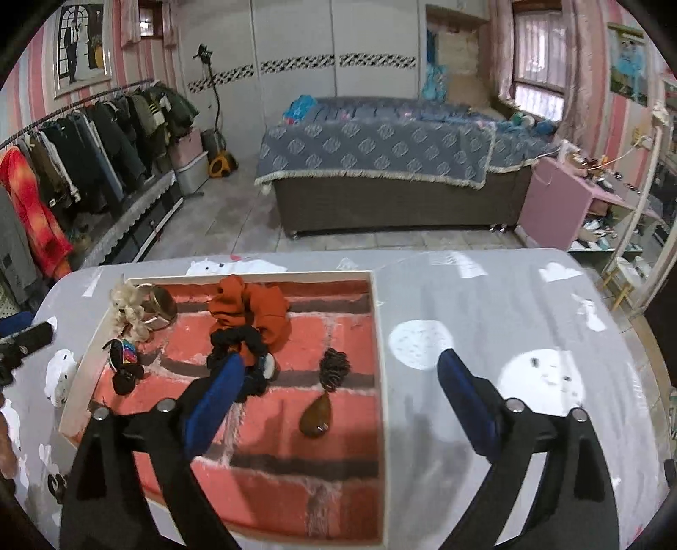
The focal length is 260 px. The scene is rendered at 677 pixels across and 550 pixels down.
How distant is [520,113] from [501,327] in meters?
2.984

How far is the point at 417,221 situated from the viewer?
1577 mm

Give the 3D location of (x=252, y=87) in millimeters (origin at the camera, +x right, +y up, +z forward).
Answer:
(-1051, 2317, 2428)

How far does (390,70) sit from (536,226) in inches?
97.07

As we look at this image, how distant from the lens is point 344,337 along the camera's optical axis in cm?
24.3

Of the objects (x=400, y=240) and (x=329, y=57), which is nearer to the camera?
(x=400, y=240)

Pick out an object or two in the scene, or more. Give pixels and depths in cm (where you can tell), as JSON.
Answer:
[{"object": "bed", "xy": [381, 169], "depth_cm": 130.6}, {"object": "grey table", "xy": [487, 305], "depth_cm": 25.2}, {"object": "pink cabinet", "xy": [554, 203], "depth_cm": 111.6}, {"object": "brown drop earring", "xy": [317, 417], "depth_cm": 17.8}, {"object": "black scrunchie", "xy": [235, 339], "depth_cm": 20.5}, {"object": "clothes rack", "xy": [85, 148]}]

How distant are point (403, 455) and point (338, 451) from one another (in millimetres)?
50

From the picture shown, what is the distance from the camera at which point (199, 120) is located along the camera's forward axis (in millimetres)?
2585

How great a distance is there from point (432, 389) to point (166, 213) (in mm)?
2518

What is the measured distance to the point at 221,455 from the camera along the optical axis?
0.161 m

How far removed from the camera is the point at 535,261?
0.975ft

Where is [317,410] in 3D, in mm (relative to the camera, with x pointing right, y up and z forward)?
(-17, -102, 182)

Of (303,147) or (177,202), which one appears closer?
(303,147)

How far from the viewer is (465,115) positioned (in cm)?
229.1

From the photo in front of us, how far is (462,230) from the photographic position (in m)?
1.654

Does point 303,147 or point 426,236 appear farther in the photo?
point 426,236

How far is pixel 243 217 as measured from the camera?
1.927 m
